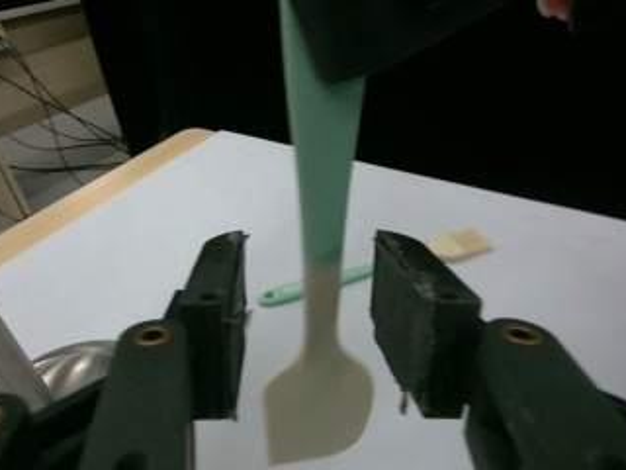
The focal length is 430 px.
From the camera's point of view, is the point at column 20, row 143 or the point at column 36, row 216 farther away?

point at column 20, row 143

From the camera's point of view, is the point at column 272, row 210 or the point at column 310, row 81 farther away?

point at column 272, row 210

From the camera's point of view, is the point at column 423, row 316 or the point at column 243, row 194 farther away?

point at column 243, row 194

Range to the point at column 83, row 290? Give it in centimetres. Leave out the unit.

34.8

